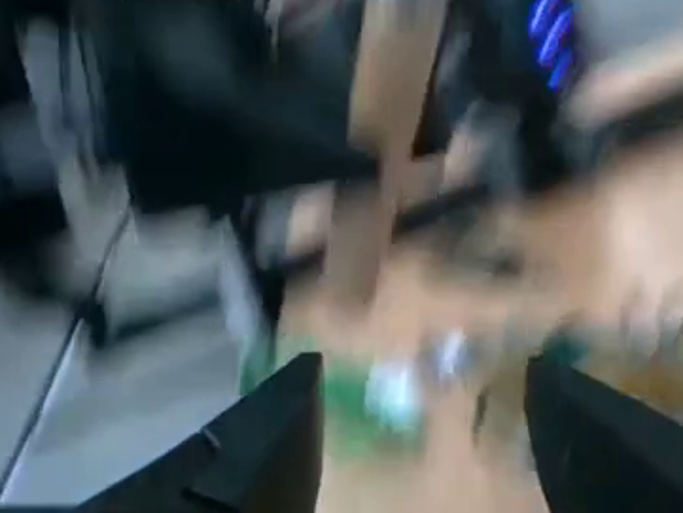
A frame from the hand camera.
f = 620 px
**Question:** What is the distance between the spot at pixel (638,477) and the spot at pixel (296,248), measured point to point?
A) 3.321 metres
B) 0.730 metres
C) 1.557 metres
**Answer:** B)

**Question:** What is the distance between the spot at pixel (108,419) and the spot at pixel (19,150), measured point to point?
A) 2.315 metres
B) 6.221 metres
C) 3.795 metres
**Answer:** A)

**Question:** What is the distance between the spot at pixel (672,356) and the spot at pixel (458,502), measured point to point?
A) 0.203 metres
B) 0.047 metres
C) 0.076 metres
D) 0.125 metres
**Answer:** A)

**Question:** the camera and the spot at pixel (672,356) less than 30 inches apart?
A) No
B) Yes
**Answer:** B)

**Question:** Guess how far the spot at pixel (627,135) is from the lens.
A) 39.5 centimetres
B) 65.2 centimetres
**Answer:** B)

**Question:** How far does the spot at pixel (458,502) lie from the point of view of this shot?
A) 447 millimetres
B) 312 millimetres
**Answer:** A)

